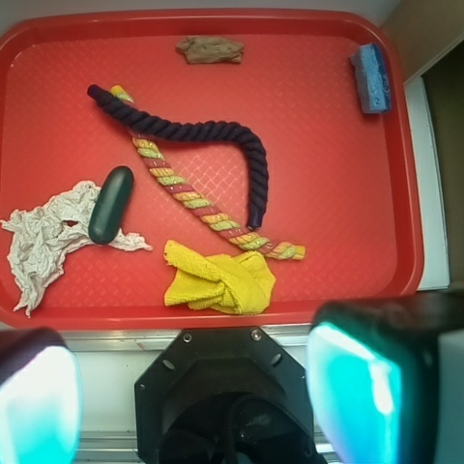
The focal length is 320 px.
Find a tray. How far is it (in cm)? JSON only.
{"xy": [328, 193], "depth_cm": 30.5}
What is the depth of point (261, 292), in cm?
27.4
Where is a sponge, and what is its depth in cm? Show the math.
Position in the image: (370, 77)
Edges: (356, 82), (388, 75)
Span in pixels = sqrt((388 - 356)^2 + (82 - 75)^2) = 33 px
True span: about 2.8 cm
Depth = focal length * true span / span in pixels = 320 * 2.8 / 33 = 27.2 cm
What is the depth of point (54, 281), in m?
0.292
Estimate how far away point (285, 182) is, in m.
0.305
